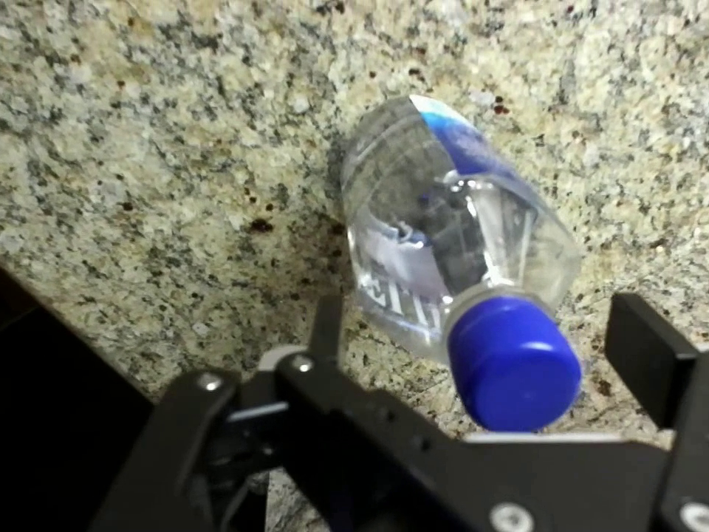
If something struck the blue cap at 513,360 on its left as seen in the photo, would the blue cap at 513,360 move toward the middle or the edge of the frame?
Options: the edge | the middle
the edge

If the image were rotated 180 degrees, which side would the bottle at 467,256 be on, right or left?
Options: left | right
left

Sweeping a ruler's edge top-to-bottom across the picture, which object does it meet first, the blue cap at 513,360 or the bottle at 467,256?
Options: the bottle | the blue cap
the bottle

